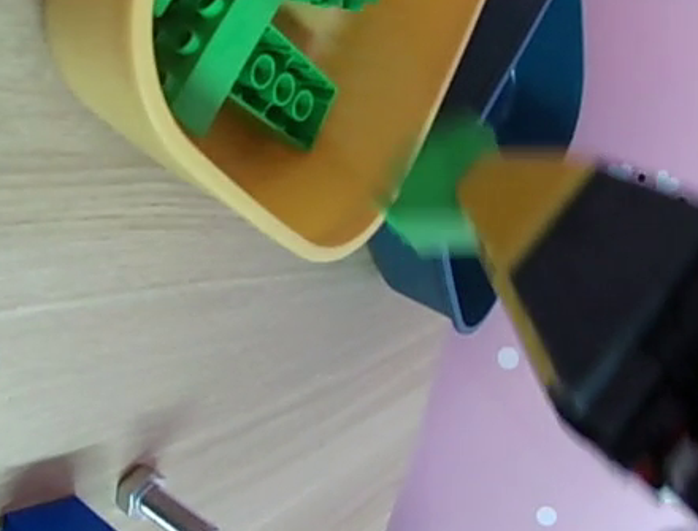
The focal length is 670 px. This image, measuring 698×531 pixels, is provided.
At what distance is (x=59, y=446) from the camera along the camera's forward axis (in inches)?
9.45

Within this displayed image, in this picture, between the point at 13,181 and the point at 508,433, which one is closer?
the point at 13,181

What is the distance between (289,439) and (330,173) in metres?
0.193

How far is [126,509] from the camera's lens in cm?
27.7

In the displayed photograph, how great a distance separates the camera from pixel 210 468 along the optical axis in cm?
33.7

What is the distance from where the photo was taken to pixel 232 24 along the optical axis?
20.3 cm

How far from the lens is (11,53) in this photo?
6.90 inches

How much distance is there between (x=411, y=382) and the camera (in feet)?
1.799

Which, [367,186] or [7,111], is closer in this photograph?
[7,111]

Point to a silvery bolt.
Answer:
(168, 514)

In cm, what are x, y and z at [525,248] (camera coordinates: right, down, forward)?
(4.2, -0.4, 15.6)

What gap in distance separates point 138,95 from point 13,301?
0.324ft

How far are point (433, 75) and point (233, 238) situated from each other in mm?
114

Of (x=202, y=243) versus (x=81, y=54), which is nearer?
(x=81, y=54)

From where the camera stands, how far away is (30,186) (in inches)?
7.79

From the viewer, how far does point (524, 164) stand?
6.75 inches

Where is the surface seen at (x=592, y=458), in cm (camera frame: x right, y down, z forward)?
(24.5, 19.0, 61.1)

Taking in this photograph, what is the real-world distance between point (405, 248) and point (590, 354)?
222mm
